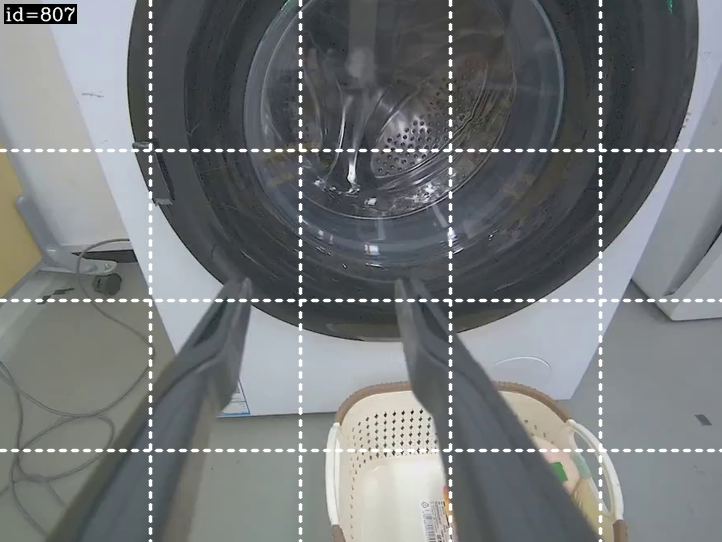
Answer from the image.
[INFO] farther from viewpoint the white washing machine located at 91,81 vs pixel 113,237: pixel 113,237
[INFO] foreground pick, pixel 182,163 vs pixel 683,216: pixel 182,163
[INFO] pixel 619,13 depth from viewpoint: 31.8 cm
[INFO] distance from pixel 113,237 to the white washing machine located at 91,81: 80.8 cm
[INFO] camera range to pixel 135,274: 102.1 cm
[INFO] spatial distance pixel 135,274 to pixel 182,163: 79.2 cm
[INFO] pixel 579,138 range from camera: 38.9 cm
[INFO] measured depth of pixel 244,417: 67.2 cm
